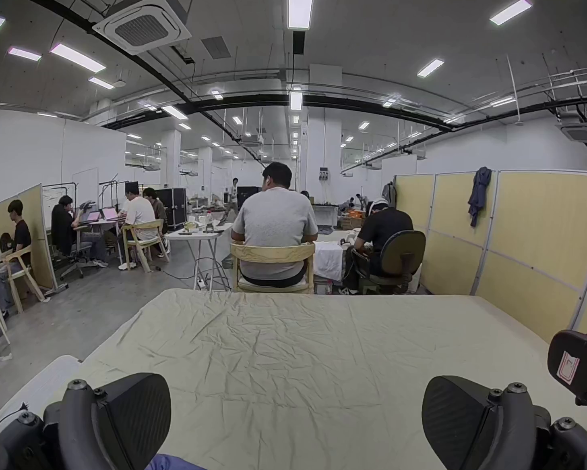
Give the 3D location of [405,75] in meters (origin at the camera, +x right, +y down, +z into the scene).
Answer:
(3.359, -5.065, 5.487)

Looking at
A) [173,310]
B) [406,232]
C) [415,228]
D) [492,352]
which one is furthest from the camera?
[415,228]

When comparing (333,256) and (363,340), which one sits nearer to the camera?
(363,340)

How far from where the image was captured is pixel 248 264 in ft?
4.47

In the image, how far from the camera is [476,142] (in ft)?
17.60

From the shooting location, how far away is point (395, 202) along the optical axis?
10.614 feet

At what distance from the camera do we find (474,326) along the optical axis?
80.5 cm

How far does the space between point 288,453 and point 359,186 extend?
287.72 inches

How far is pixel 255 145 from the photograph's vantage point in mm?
6918

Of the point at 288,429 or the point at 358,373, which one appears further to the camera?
the point at 358,373

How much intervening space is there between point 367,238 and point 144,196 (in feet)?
11.28

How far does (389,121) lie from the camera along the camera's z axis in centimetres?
668.7

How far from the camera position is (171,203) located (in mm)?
6021

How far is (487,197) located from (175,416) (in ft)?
7.77

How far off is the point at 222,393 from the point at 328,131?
22.690 ft

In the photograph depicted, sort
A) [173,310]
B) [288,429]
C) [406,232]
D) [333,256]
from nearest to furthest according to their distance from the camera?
[288,429] < [173,310] < [406,232] < [333,256]

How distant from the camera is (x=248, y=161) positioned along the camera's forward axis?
7.23 m

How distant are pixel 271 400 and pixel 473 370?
698 millimetres

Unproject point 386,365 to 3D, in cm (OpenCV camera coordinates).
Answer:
(31.1, 42.4, 63.1)

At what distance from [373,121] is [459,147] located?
3.09 m

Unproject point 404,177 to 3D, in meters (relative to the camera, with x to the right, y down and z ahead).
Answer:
(1.594, -0.867, 3.021)

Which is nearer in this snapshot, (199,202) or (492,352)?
(492,352)

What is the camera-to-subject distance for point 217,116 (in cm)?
677.0
